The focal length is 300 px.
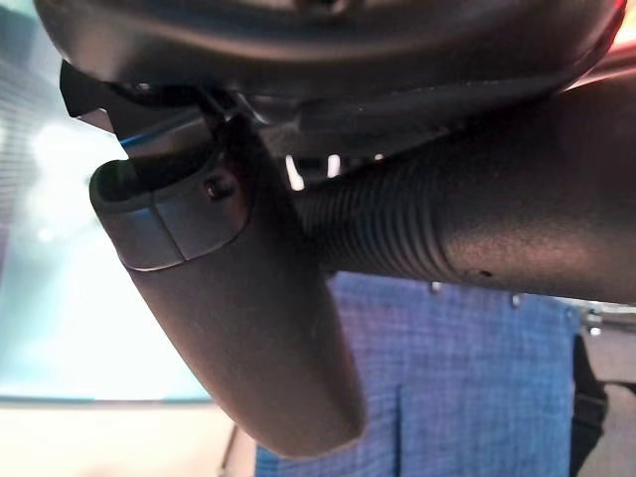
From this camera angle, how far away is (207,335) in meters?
0.07

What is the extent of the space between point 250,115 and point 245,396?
65mm

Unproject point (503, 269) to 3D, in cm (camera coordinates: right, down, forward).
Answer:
(3.4, 0.4, 5.5)

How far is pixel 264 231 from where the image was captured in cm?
6.1

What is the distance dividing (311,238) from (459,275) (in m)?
0.04

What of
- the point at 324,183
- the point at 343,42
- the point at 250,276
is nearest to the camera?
the point at 343,42

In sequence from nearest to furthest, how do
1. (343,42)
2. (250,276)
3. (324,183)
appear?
(343,42) < (250,276) < (324,183)

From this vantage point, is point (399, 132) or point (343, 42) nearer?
point (343, 42)

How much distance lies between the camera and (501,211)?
0.171 ft

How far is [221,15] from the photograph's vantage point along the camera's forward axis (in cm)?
3.8

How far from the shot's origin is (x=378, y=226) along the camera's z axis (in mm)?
69

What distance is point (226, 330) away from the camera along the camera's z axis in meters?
0.07

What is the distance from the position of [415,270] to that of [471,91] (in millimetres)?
36

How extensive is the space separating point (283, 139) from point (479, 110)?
41 mm

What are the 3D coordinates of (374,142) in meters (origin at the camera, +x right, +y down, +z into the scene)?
(0.013, -0.025, 0.071)

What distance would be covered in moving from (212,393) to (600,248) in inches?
3.36

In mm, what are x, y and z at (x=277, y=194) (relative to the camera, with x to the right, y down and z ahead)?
(-9, -12, 65)

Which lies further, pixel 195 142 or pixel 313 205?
pixel 313 205

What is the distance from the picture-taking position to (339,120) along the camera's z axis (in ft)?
0.20

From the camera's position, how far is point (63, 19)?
0.131ft

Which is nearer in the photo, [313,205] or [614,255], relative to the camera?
[614,255]

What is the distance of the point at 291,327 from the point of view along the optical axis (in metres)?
0.07

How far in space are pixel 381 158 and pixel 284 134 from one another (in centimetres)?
2.5
